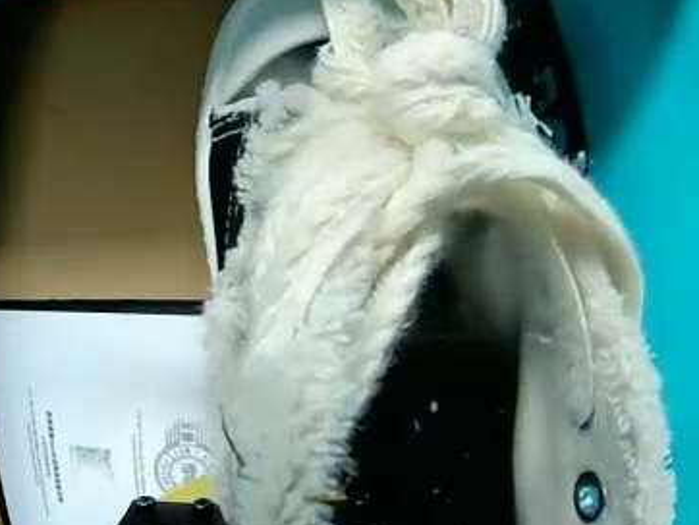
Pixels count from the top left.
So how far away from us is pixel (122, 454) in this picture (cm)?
The camera is 11 cm from pixel (122, 454).
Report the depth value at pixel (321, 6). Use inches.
About 3 in.
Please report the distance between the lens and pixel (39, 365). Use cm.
Somewhere near 11 cm.
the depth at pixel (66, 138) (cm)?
I'd say 11 cm.
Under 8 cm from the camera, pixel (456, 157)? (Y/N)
Y
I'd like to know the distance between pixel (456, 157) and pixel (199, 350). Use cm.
Roughly 10 cm in a straight line.
